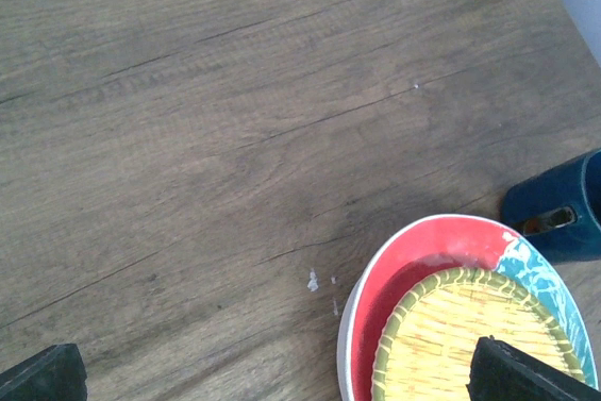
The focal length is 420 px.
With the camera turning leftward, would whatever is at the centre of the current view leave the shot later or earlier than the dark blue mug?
later
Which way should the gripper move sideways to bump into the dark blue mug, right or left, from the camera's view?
right
